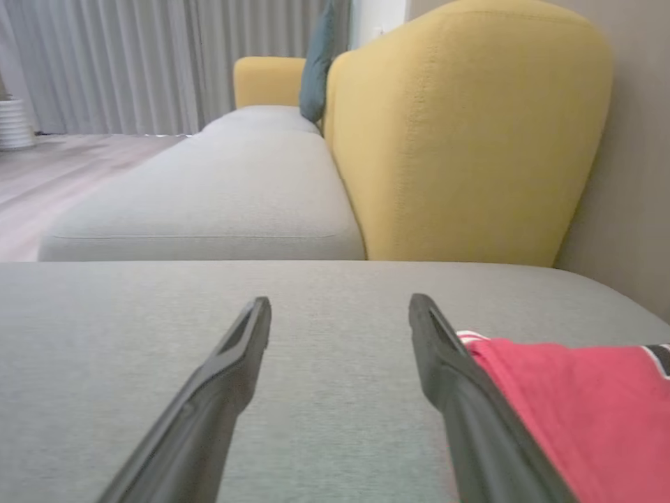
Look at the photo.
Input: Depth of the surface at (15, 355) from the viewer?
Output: 24.1 centimetres
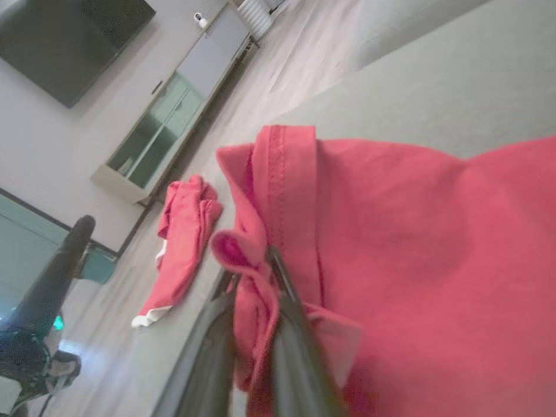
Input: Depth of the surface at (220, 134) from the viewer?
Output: 218.1 centimetres
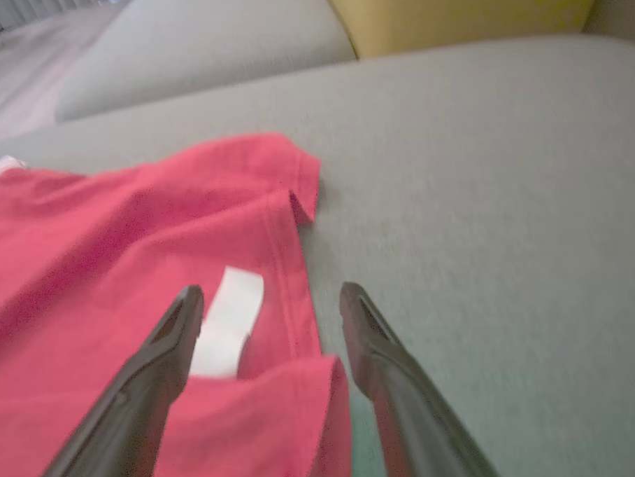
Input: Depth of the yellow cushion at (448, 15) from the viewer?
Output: 51.2 centimetres
